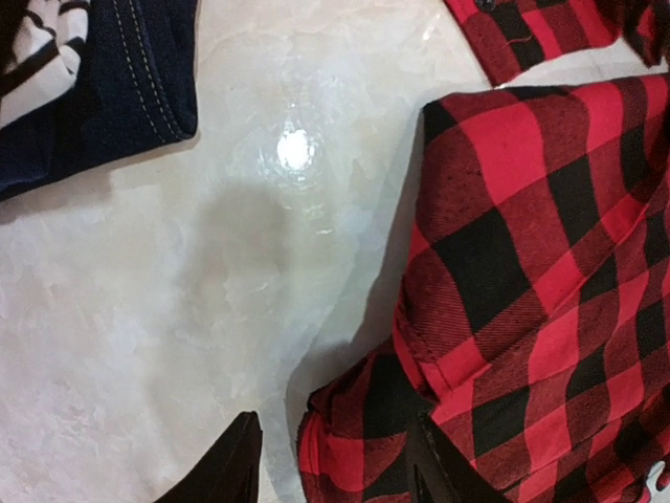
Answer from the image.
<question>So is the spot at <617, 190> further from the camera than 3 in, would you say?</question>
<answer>yep</answer>
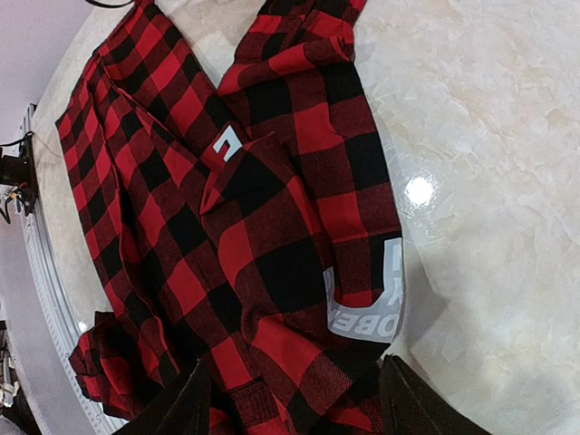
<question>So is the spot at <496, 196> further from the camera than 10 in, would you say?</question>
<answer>nope</answer>
